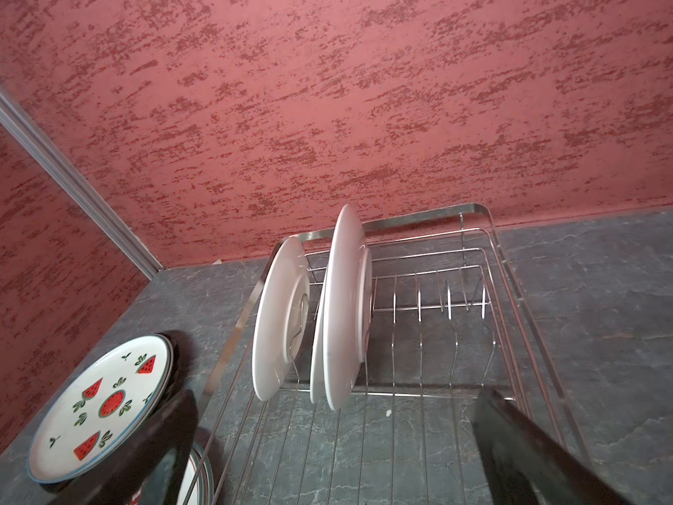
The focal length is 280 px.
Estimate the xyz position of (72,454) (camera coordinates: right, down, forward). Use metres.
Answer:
(-0.364, 0.260, 0.390)

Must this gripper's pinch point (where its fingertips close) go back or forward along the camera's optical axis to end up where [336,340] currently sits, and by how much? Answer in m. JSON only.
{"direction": "forward", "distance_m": 0.131}

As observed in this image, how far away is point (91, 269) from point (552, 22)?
948 mm

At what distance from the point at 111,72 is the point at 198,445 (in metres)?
0.557

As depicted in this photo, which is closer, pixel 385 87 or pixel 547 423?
pixel 547 423

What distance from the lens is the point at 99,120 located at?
53.1 centimetres

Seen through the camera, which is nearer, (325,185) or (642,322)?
(642,322)

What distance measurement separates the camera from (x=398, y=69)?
37.4 cm

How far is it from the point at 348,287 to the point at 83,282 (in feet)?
2.410

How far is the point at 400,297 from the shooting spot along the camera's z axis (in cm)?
43.9

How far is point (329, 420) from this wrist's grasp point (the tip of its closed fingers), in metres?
0.286

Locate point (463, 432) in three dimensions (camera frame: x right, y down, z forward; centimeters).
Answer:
(12.8, 16.9, 29.2)

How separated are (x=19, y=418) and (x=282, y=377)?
2.034 ft

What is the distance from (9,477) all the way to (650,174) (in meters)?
1.043

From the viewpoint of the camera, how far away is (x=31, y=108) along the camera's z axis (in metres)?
0.547

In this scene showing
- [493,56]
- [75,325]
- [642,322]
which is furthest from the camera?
[75,325]

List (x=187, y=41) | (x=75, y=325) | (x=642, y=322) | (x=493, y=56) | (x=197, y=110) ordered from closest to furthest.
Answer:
(x=642, y=322)
(x=493, y=56)
(x=187, y=41)
(x=197, y=110)
(x=75, y=325)

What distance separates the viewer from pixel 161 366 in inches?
17.91

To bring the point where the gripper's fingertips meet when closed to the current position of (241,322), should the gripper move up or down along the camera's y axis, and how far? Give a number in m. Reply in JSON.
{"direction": "down", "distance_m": 0.034}

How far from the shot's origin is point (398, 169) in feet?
1.531

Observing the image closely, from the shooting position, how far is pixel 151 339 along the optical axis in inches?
19.96

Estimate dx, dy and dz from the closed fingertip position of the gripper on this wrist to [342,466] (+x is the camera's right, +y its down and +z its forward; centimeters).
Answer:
(0.9, 16.4, 21.1)

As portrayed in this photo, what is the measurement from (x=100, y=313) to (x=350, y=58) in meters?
0.772

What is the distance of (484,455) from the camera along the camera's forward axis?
0.291 ft

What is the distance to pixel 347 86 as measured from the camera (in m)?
0.399

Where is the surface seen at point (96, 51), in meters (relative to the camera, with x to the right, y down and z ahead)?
(-0.387, -0.305, 0.443)

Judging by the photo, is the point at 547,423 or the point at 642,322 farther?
the point at 642,322
